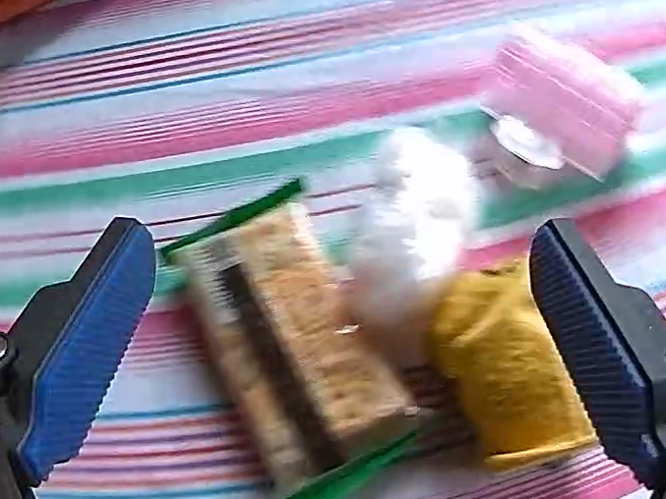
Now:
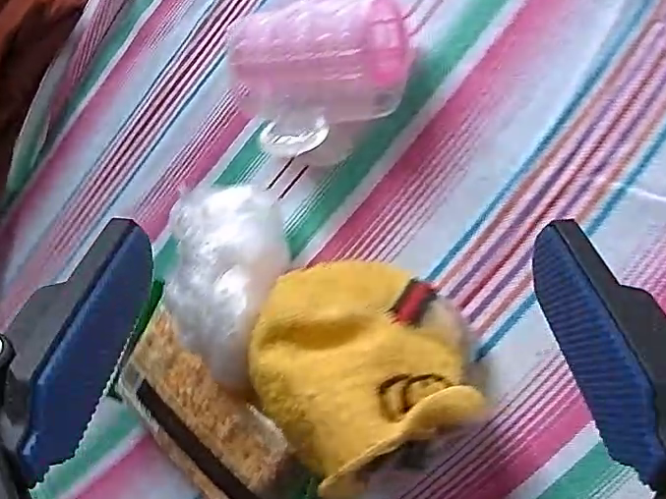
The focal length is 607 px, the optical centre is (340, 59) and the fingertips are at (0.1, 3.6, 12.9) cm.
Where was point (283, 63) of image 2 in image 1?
[551, 84]
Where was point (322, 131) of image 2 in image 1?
[555, 158]
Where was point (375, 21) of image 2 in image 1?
[638, 108]
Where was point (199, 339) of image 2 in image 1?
[379, 261]
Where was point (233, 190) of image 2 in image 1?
[444, 149]
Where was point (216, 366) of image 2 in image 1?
[379, 297]
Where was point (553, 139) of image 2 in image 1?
out of view
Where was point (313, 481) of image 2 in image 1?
[407, 449]
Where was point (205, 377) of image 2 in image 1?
[327, 299]
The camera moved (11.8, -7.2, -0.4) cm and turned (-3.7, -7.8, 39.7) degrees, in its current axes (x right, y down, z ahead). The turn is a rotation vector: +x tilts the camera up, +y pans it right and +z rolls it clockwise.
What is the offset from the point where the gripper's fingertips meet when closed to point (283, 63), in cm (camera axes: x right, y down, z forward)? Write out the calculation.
Match in image 1: (551, 84)
Lens distortion: small
With the camera's turn undone = (551, 84) rotated by (3.7, 7.8, -39.7) degrees = (595, -130)
Parallax in x = 595 - 283 = 312 px
Pixels from centre = 595 - 340 = 255 px
Depth = (focal length * move right - pixels from centre * move ahead) / parallax = (607 * 11.8 - 255 * (-0.4)) / 312 = (7162.6 - (-102)) / 312 = 7264.6 / 312 = 23.3 cm
Right of the camera = (x - centre x) * depth / focal length = (283 - 340) * 23.3 / 607 = -2.2 cm
Down from the camera = (y - centre y) * depth / focal length = (63 - 59) * 23.3 / 607 = 0.2 cm
From the fingertips = (right, down, depth) - fingertips = (-2.2, 0.2, 23.3) - (0.1, 3.6, 12.9) = (-2.3, -3.4, 10.4) cm
Between the fingers? no
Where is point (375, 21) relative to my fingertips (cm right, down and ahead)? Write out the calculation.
Match in image 1: (638, 108)
Lens distortion: too large to triangulate
Estimated depth: about 21.1 cm
Right of the camera = (x - centre x) * depth / focal length = (375 - 340) * 21.1 / 607 = 1.2 cm
Down from the camera = (y - centre y) * depth / focal length = (21 - 59) * 21.1 / 607 = -1.3 cm
From the fingertips = (right, down, depth) - fingertips = (1.2, -1.3, 21.1) - (0.1, 3.6, 12.9) = (1.1, -4.9, 8.2) cm
Between the fingers? no
